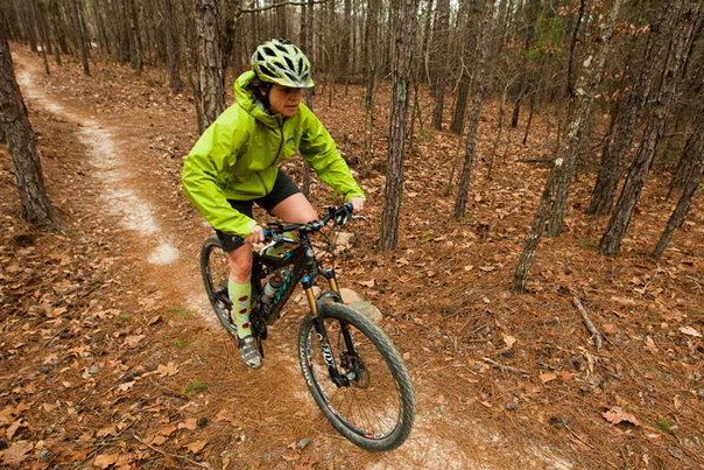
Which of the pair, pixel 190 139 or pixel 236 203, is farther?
pixel 190 139

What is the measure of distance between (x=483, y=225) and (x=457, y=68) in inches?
471

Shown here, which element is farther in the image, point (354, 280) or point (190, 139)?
point (190, 139)

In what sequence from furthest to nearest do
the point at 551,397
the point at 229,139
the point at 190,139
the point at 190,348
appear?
the point at 190,139 → the point at 190,348 → the point at 551,397 → the point at 229,139

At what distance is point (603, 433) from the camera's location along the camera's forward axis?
11.0ft

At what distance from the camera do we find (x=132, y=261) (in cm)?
639

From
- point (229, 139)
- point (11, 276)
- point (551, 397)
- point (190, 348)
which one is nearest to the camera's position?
point (229, 139)

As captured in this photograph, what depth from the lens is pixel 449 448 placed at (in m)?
3.36

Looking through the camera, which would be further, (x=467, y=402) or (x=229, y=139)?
(x=467, y=402)

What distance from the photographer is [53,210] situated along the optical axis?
685 cm

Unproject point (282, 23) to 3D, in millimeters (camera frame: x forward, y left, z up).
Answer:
(25134, 4981, 15273)

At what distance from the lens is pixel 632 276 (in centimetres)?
520

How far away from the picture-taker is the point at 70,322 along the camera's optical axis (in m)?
4.95

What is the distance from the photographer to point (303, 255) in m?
3.45

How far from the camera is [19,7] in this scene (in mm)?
34230

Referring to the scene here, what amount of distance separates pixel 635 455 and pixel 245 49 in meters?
29.1

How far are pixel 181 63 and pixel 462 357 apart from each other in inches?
1034

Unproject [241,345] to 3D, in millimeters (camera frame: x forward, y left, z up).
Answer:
(4133, 1222, -1214)

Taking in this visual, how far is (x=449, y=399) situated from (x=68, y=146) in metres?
12.6

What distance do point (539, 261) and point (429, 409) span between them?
3.09 meters

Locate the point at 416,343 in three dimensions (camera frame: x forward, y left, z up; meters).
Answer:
(4.52, -0.80, -1.31)

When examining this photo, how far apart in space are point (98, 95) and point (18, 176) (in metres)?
13.4

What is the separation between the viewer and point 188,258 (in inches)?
257
